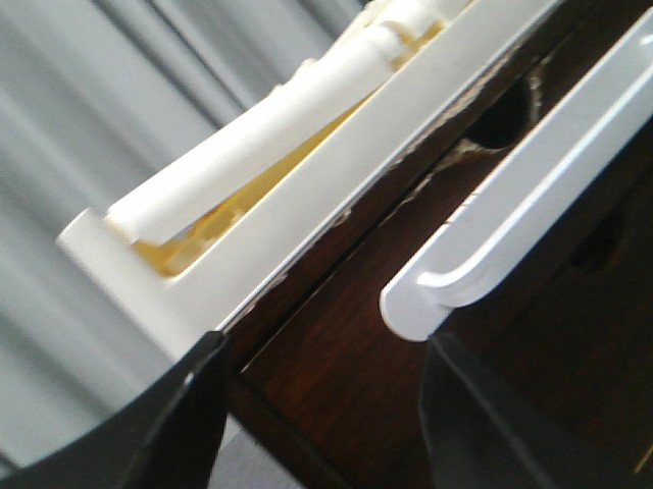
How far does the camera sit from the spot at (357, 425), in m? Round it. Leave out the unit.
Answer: 0.21
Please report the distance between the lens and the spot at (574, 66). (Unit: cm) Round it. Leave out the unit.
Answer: 24
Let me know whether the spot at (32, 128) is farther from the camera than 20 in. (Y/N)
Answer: Y
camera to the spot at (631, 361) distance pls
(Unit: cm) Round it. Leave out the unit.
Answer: 24
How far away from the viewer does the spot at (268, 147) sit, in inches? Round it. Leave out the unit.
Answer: 8
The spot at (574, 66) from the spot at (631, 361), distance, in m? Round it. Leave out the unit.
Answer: 0.14
